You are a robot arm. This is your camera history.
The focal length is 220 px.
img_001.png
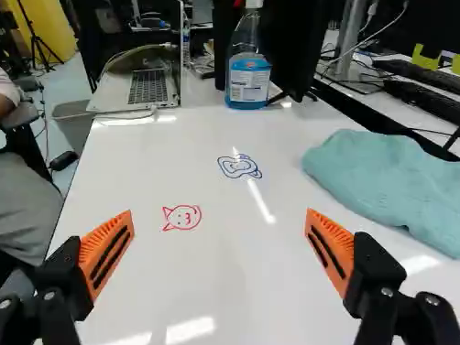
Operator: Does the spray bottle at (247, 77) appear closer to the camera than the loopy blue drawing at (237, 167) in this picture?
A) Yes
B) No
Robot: B
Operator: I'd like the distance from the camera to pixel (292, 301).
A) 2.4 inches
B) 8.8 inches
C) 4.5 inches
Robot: B
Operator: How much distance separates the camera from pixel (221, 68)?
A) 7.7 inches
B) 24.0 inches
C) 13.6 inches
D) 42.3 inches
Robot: B
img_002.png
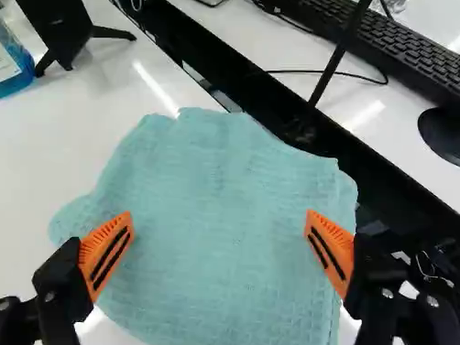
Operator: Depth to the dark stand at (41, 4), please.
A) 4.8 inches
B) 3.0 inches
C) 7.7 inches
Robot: C
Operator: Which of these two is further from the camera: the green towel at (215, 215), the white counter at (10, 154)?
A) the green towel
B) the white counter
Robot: B
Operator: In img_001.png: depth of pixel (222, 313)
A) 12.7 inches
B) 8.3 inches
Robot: B
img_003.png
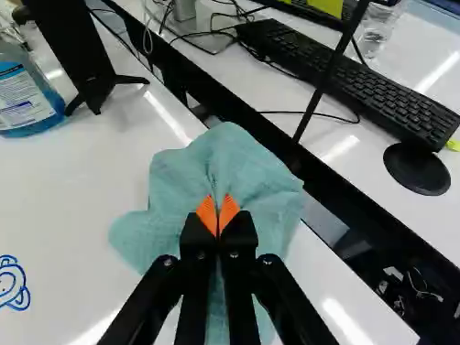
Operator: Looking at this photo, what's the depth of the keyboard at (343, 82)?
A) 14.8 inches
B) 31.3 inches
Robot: A
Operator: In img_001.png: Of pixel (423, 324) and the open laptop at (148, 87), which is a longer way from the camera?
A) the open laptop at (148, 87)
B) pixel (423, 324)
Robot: A
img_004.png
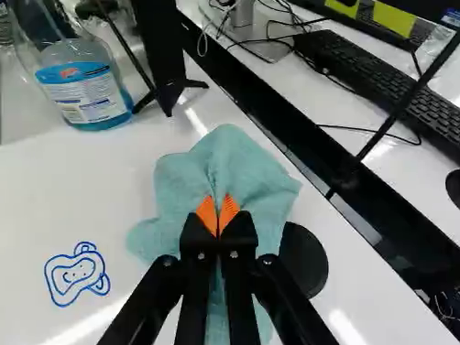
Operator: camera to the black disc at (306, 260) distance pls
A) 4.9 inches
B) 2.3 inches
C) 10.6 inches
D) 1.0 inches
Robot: C
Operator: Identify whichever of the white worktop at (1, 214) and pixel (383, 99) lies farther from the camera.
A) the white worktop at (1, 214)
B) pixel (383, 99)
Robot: B
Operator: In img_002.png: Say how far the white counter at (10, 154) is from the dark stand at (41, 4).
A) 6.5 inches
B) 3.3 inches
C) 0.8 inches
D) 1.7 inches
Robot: A
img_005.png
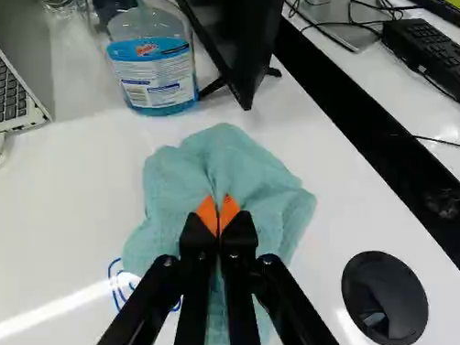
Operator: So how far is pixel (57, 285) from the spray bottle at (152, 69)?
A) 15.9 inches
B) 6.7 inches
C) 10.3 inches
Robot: C
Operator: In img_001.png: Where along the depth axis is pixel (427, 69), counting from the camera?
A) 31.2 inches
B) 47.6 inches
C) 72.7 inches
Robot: A
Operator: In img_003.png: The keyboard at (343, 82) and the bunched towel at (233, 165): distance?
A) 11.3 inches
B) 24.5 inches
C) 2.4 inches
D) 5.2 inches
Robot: A
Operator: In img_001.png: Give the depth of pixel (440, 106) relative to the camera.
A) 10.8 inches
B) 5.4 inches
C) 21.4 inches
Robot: C
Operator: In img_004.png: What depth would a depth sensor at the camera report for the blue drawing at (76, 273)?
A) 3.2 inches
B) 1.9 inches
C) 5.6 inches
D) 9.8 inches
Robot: D
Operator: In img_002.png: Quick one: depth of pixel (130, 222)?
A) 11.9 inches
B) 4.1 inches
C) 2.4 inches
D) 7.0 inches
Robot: D
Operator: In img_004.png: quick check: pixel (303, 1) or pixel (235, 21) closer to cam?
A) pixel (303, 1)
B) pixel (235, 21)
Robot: B
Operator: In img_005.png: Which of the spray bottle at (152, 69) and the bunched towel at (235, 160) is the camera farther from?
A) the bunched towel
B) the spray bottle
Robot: B
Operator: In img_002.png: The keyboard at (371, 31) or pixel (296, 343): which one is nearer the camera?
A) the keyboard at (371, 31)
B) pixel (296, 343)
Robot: B
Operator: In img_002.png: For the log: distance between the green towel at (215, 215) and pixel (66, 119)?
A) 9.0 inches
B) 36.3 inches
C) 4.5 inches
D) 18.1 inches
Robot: A
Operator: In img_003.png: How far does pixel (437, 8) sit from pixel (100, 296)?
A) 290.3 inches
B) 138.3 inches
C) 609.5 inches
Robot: B
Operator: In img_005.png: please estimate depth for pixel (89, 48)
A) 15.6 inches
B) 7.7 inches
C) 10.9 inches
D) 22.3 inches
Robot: A
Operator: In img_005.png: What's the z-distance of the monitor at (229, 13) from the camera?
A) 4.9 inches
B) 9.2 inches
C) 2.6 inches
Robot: B
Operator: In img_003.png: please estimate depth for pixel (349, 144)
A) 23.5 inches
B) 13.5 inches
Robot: B
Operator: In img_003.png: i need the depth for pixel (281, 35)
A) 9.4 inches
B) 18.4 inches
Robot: B
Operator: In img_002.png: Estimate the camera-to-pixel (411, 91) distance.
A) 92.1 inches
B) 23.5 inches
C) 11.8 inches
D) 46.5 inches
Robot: C
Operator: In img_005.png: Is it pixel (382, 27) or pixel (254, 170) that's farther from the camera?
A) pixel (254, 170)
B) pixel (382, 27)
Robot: B
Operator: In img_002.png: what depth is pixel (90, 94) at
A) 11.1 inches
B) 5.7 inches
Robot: A
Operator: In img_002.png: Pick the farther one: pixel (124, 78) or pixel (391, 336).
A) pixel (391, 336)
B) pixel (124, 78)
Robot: B
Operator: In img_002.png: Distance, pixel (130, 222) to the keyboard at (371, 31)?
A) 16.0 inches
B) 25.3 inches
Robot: A
